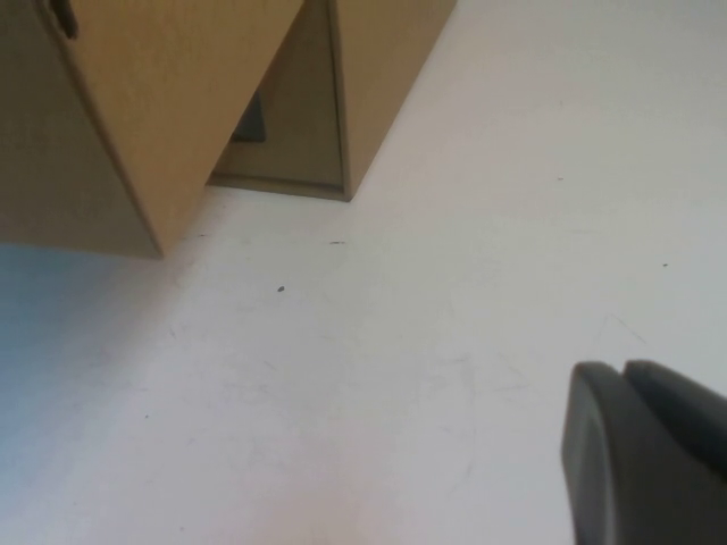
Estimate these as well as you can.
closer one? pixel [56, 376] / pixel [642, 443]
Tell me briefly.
Closer: pixel [642, 443]

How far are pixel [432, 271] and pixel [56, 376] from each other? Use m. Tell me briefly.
Around 0.186 m, point to point.

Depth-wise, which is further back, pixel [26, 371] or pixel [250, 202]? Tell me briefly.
The more distant is pixel [250, 202].

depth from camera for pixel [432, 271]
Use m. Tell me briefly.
Its depth is about 0.351 m.

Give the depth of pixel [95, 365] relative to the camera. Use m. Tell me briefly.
I'd say 0.321 m.

